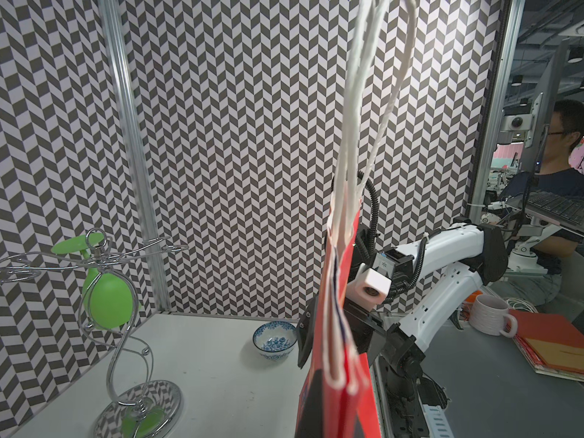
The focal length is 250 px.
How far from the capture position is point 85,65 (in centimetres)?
66.4

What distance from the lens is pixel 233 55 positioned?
27.91 inches

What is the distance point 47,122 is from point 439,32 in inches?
36.29

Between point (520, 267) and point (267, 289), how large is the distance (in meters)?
1.161

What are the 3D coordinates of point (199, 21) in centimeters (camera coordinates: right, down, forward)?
(-23.6, -48.0, 70.4)

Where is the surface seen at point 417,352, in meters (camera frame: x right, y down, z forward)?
(0.252, 0.251, 0.455)

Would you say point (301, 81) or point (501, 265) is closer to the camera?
point (501, 265)

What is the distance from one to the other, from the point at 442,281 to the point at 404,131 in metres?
0.404

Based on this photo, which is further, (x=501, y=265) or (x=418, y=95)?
(x=418, y=95)

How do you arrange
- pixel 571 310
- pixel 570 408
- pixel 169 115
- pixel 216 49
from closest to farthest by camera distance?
1. pixel 570 408
2. pixel 216 49
3. pixel 169 115
4. pixel 571 310

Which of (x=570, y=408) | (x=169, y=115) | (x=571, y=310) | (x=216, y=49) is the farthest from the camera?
(x=571, y=310)

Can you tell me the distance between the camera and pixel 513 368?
554mm

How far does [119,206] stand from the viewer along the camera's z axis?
760 millimetres

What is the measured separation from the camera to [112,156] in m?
0.735

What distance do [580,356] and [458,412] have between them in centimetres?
40.5

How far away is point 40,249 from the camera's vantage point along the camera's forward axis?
56.9 cm

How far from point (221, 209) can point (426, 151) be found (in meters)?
0.642

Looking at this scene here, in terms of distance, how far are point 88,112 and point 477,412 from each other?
110.2cm

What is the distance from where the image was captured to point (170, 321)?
80.5 centimetres

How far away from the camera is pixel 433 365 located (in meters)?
0.581

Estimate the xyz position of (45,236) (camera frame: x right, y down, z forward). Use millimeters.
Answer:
(-520, 38, 579)

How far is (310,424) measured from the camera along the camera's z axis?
61 millimetres

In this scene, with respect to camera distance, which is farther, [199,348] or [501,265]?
[199,348]
